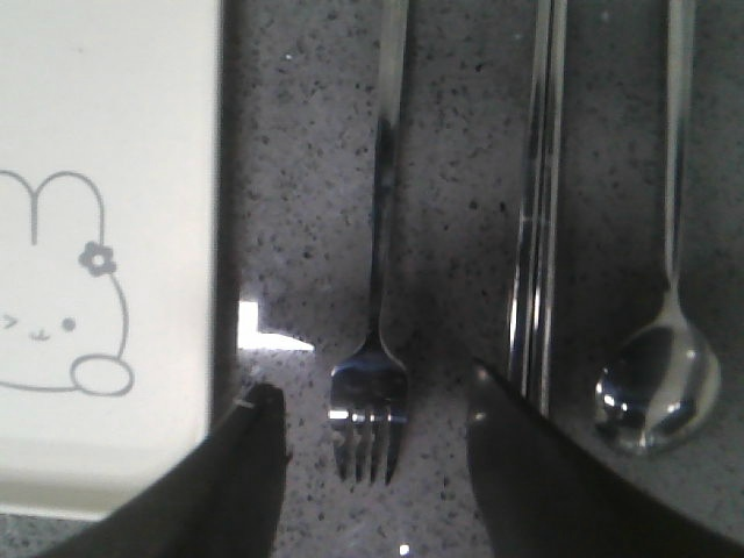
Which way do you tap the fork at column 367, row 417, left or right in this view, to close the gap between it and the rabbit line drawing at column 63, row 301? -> left
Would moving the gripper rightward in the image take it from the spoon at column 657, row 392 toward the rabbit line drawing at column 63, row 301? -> no
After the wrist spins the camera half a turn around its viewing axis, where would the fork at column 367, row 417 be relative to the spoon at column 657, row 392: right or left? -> right
